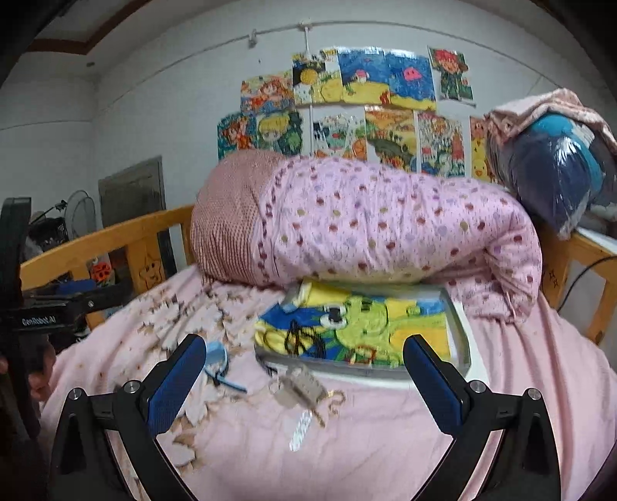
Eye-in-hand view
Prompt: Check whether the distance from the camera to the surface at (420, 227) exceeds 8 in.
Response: yes

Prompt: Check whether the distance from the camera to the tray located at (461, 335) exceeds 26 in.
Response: no

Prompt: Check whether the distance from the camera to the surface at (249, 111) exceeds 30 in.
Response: yes

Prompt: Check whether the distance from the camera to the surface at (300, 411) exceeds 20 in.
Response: no

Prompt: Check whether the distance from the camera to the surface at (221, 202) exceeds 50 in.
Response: no

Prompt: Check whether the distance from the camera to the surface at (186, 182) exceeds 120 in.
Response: no

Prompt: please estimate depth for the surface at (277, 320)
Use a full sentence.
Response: Relative to the camera, the surface at (277, 320) sits at a depth of 17.6 in.

